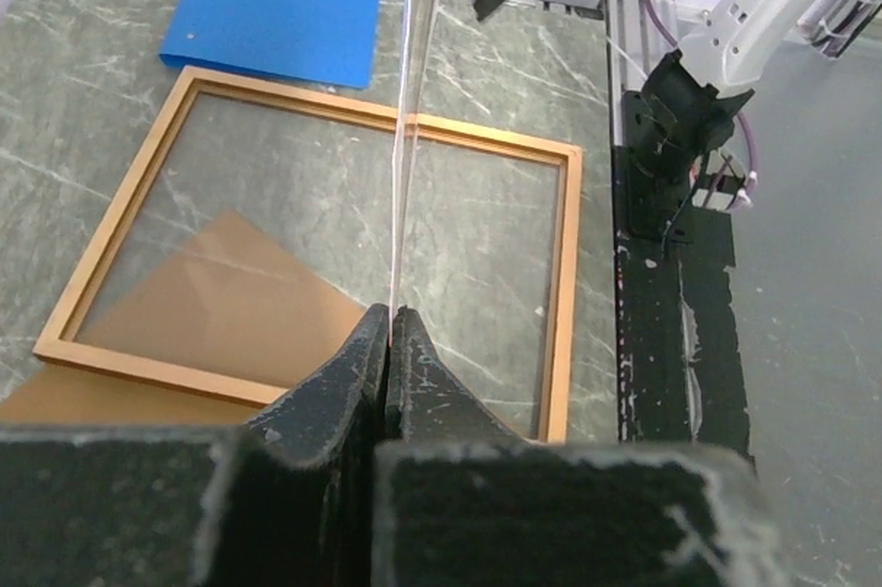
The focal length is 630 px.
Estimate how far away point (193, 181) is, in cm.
62.3
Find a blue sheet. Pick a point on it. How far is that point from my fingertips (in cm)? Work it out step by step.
Where the fingertips would meet: at (395, 315), depth ≈ 14.9 cm
Blue sheet: at (261, 25), depth ≈ 72.3 cm
Ahead = object depth - fingertip depth = 72.3 - 14.9 = 57.4 cm
Right of the fingertips ≈ -17.8 cm
Down from the fingertips ≈ -26.7 cm
Total distance = sqrt(ahead^2 + right^2 + down^2) = sqrt(57.4^2 + (-17.8)^2 + (-26.7)^2) = 65.8 cm
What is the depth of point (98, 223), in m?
0.591
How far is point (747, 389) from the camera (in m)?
0.571
